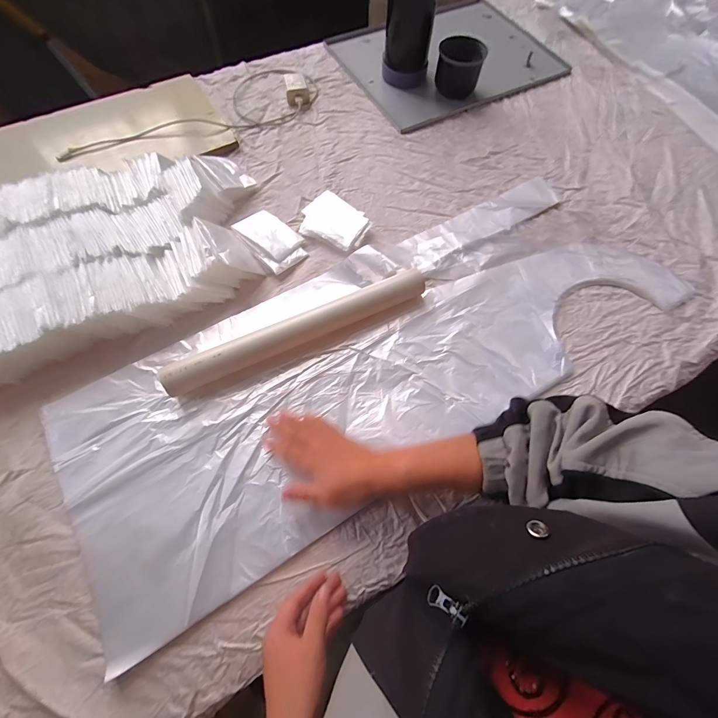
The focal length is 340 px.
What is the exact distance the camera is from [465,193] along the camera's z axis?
0.593 m

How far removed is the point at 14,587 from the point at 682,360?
0.848 metres

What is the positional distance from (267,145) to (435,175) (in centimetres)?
31.3

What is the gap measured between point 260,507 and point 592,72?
103.7 cm

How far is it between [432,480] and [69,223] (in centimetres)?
57.2

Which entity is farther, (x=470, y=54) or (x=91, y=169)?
(x=470, y=54)

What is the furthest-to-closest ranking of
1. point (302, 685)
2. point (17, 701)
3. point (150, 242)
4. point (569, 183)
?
point (569, 183) > point (150, 242) > point (17, 701) > point (302, 685)

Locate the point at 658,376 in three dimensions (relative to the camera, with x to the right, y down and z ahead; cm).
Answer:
(41.1, 2.4, 46.9)

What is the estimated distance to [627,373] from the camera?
1.532ft

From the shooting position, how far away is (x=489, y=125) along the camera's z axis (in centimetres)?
65.8

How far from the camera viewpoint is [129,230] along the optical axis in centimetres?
47.6

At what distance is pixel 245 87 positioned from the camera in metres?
0.689

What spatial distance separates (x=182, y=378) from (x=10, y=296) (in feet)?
0.781

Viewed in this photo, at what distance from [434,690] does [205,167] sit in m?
0.664

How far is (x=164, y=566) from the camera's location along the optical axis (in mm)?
359

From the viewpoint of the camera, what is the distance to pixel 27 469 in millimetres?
397

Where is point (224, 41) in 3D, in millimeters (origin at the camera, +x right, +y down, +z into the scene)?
(-561, -1327, 1428)

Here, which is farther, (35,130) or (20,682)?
(35,130)

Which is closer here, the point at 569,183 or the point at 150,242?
the point at 150,242

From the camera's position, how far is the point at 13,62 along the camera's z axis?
1358mm

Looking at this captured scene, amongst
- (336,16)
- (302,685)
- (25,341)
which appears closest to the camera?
(302,685)

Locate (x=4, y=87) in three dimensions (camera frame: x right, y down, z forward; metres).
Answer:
(-1.417, -1.087, 1.368)

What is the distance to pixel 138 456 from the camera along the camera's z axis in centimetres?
40.5
